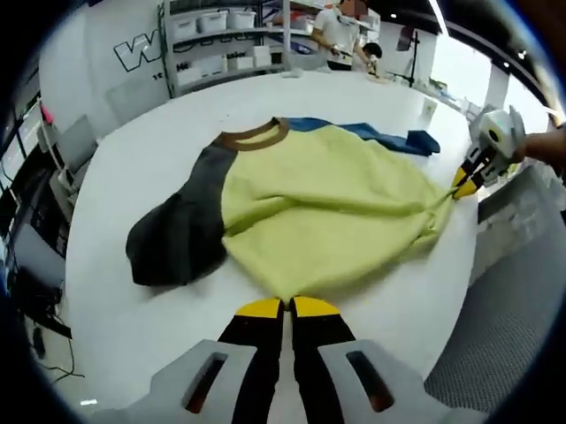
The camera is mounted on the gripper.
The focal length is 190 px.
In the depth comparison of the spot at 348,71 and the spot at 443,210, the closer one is the spot at 443,210.
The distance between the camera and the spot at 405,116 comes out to 20 in.
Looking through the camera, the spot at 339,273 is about 6 in away.
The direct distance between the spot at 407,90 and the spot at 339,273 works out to 65 in.
